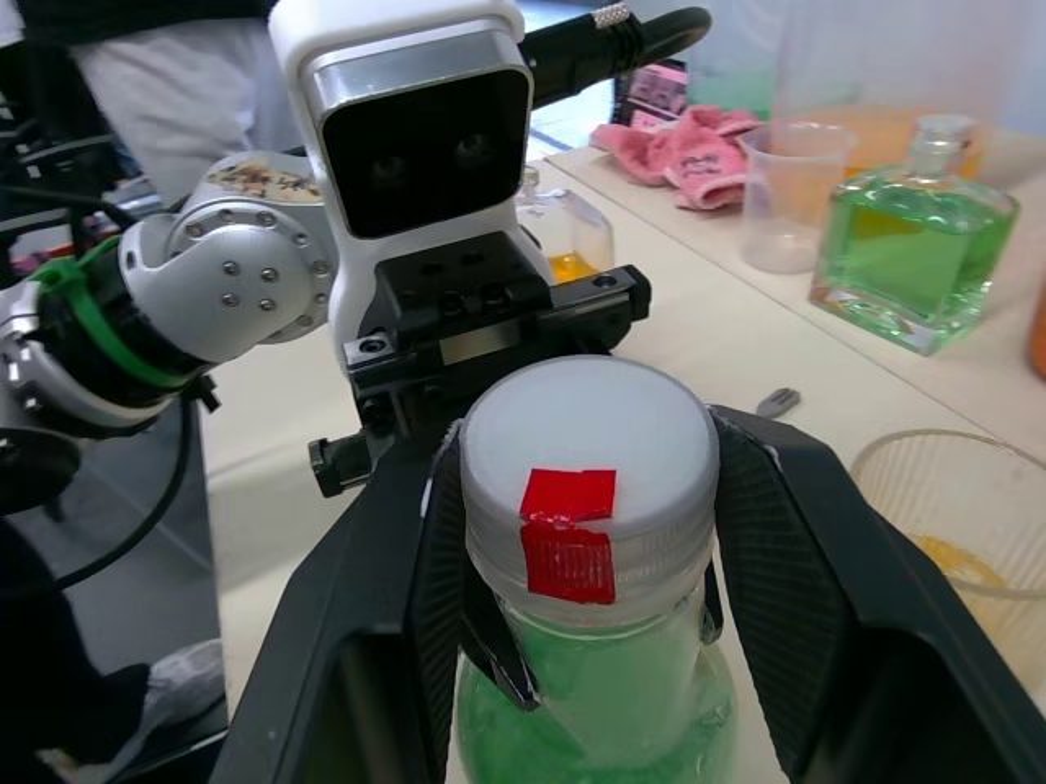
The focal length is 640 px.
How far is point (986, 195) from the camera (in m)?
0.364
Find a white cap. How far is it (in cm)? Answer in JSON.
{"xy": [576, 412], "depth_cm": 9.2}
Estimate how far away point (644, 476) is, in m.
0.082
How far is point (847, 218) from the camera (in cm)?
39.9
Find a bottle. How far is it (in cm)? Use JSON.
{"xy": [917, 236], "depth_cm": 37.0}
